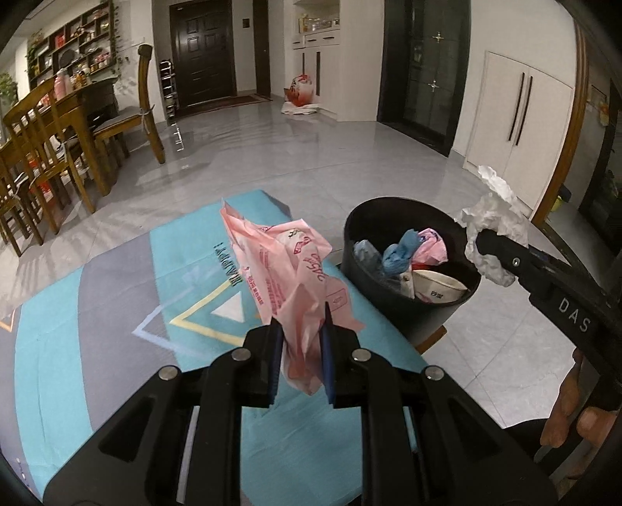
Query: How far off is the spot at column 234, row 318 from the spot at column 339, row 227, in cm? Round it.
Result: About 67 cm, straight-line.
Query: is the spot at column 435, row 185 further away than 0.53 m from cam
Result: yep
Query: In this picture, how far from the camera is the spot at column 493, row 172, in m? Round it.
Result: I'd say 0.11 m.
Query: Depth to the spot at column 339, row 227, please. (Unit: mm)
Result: The spot at column 339, row 227 sits about 880 mm away.
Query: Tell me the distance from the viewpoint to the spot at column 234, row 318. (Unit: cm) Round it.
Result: About 27 cm.
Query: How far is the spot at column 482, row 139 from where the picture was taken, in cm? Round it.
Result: 113 cm from the camera.
